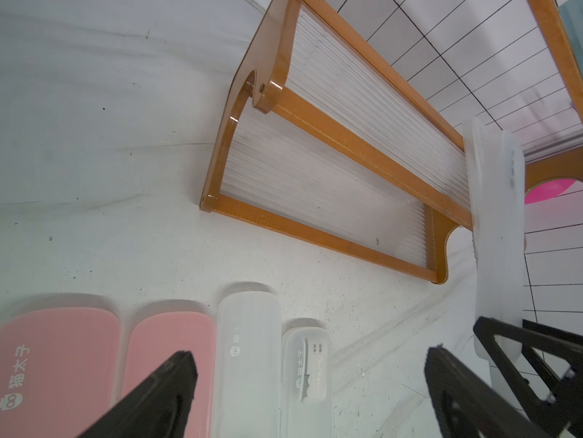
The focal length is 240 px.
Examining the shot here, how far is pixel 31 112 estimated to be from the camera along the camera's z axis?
22.7 centimetres

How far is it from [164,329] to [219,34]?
0.365 metres

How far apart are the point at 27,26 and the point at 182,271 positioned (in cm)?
25.5

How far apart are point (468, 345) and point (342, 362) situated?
1.390ft

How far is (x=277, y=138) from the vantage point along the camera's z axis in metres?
0.367

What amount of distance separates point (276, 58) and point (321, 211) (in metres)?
0.236

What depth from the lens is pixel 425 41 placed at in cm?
44.8

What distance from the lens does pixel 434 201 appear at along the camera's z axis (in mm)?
282

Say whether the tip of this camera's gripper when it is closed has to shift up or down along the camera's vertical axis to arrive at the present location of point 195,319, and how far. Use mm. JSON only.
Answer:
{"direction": "down", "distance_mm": 46}

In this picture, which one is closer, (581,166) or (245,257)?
(245,257)

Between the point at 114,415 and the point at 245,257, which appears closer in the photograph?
the point at 114,415

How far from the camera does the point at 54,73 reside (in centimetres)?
24.2

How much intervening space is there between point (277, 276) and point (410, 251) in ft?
1.014

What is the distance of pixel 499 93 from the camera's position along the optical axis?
51.5 cm

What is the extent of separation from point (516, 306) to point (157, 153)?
378 mm

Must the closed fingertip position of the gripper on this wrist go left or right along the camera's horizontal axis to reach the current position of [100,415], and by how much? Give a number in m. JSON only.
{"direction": "left", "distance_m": 0.156}

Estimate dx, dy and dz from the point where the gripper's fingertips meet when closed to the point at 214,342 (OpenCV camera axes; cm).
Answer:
(-8.5, 7.3, 16.9)

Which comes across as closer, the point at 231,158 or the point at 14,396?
the point at 14,396

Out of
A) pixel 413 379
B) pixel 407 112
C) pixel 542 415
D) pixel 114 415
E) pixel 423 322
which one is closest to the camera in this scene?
pixel 114 415

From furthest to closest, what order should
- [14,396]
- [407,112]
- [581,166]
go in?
[581,166], [407,112], [14,396]

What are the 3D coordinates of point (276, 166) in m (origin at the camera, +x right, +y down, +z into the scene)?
(-0.021, -0.071, 0.357)

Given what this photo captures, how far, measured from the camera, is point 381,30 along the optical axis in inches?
17.28

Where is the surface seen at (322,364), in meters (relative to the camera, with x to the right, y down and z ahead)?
(0.043, 0.187, 0.333)

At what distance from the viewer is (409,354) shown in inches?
17.52

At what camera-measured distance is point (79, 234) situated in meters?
0.227

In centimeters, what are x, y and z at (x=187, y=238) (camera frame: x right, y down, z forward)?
(-11.4, 2.1, 27.5)

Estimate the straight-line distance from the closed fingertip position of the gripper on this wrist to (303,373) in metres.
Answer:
0.262
